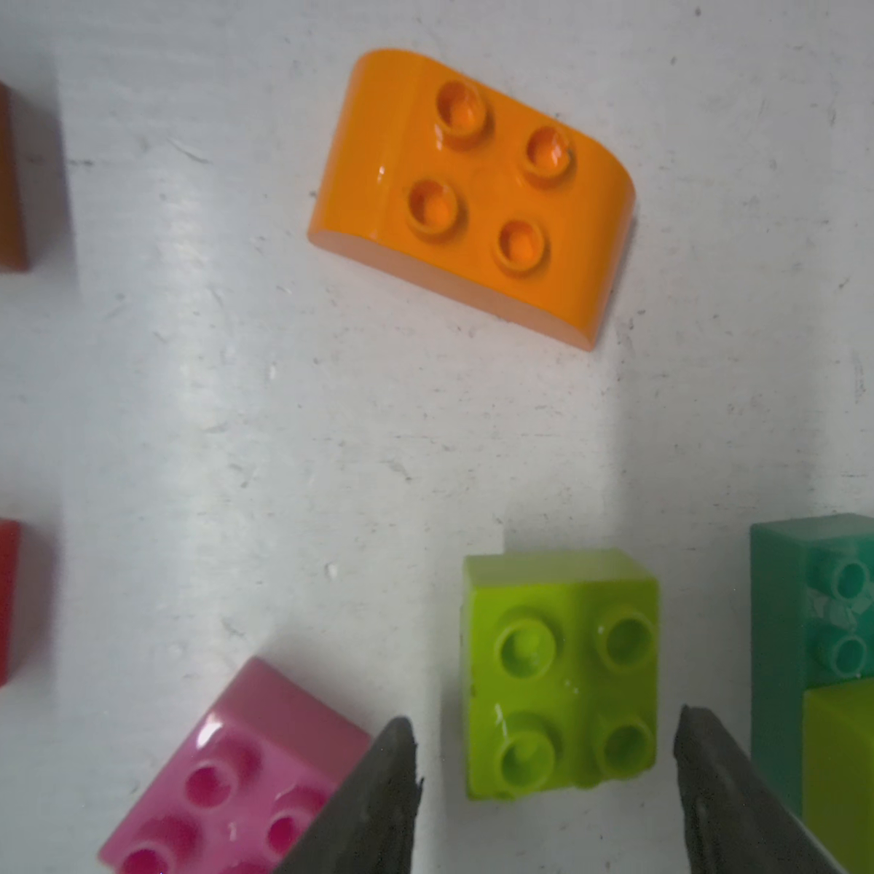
Suppose the image is cut down the middle and the two halves trade places. Would the dark green brick at (843, 599) then sit in the right-hand half? no
A vertical line sweeps across the photo from left to right. Which does it reach last, the dark green brick at (843, 599) or the lime square brick at (563, 664)? the dark green brick
